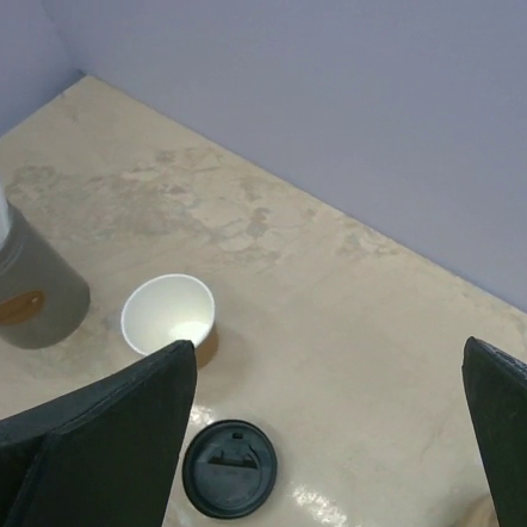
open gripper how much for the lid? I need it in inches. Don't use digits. Four inches.
